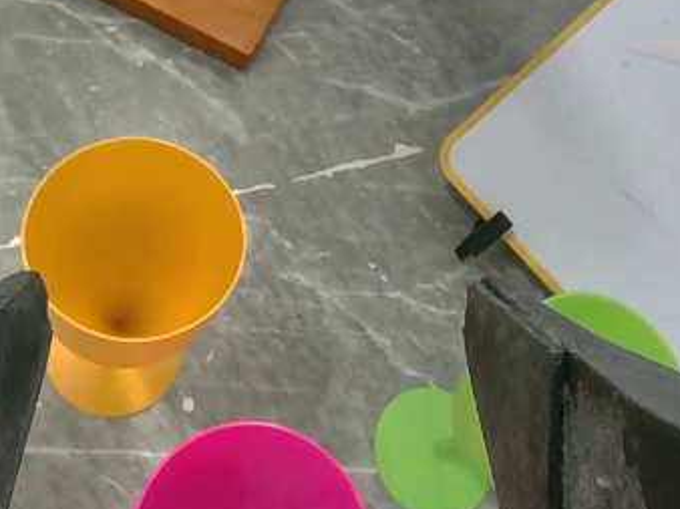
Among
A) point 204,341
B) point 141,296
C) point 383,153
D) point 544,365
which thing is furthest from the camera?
point 383,153

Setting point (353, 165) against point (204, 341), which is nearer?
point (204, 341)

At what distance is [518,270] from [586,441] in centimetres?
44.8

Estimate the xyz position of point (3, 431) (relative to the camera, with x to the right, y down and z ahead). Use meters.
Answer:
(-0.053, 0.028, 0.123)

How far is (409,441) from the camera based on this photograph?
1.539 feet

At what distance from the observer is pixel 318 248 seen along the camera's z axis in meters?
0.499

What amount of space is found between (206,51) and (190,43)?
0.012 meters

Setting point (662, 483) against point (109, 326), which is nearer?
point (662, 483)

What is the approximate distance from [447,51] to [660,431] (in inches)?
21.29

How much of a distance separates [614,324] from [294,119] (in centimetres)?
26.0

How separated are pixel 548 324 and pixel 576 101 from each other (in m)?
0.419

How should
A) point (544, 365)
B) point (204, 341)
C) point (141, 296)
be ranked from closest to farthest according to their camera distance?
point (544, 365) < point (141, 296) < point (204, 341)

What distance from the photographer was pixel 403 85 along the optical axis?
1.863 feet

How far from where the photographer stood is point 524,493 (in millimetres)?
123

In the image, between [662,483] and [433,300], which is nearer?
[662,483]

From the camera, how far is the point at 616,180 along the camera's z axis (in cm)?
50.5

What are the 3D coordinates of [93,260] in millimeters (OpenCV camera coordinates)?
(-112, 3, 353)

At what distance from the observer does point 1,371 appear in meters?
0.121

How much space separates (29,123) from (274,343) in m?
0.201

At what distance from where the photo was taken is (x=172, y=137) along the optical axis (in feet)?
1.626

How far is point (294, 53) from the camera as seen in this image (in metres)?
0.549

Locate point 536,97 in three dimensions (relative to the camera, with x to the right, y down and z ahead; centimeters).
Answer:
(12.5, -10.1, 50.9)

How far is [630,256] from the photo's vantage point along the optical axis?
1.657 feet
